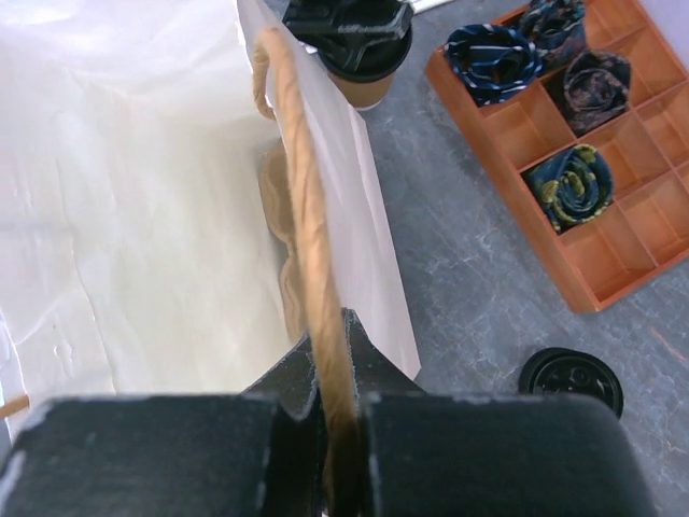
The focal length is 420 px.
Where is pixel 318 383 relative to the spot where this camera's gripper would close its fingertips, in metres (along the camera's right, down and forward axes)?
(-0.003, 0.004, -0.066)

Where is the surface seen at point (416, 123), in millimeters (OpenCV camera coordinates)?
(91, -168, 518)

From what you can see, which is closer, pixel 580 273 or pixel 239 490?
pixel 239 490

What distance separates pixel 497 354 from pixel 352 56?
0.35 metres

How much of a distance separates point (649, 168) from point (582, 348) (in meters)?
0.23

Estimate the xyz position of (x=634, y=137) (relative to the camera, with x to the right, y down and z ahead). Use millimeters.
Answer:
(350, -146, 499)

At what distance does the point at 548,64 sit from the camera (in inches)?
18.30

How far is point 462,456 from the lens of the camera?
0.03 m

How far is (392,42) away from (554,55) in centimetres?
20.9

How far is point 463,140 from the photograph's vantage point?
0.52 meters

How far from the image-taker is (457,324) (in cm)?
48.4

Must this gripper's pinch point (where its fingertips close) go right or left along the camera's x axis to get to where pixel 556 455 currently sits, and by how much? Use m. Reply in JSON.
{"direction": "right", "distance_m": 0.018}

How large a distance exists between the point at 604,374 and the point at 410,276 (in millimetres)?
220

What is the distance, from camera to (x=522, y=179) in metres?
0.46

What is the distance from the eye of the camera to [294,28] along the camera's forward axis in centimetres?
30.7

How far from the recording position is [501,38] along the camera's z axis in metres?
0.46

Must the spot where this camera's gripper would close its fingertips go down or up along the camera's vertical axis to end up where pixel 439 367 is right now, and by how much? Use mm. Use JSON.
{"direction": "down", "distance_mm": 102}

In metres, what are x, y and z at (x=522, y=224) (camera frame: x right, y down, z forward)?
(0.214, -0.041, 0.497)

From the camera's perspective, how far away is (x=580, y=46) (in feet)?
1.55

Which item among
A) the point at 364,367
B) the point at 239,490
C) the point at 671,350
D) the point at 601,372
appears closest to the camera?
the point at 239,490

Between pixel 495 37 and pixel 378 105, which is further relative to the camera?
pixel 378 105

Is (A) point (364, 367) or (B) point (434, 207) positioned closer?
(A) point (364, 367)

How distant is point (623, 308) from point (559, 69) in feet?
0.96

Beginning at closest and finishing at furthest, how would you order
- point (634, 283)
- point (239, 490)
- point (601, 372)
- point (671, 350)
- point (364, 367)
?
point (239, 490), point (364, 367), point (601, 372), point (634, 283), point (671, 350)

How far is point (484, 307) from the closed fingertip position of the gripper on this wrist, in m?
0.38

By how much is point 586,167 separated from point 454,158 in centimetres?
14.4

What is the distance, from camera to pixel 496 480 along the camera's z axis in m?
0.03
